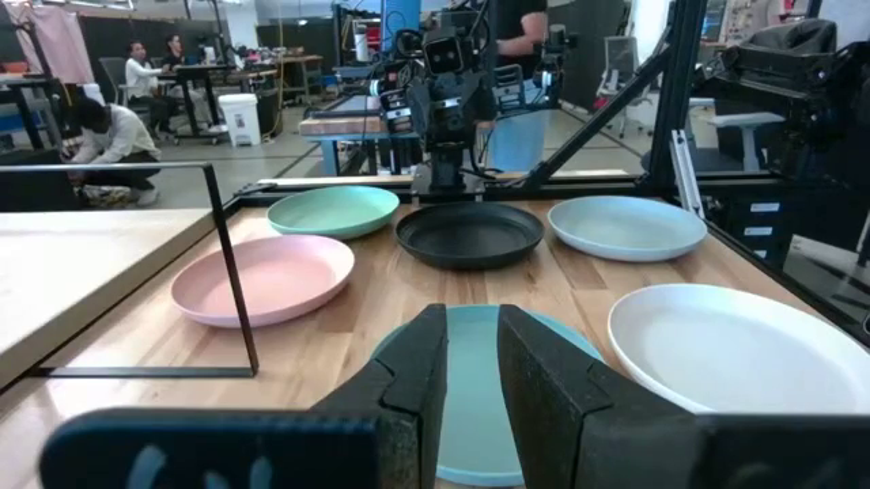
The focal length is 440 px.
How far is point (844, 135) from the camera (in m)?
0.69
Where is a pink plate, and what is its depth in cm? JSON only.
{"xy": [294, 266], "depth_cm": 55.8}
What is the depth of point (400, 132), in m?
0.59
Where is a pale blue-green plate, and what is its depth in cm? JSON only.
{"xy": [340, 212], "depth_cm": 71.1}
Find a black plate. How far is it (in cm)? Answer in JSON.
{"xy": [469, 235], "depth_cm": 61.1}
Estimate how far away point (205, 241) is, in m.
0.65
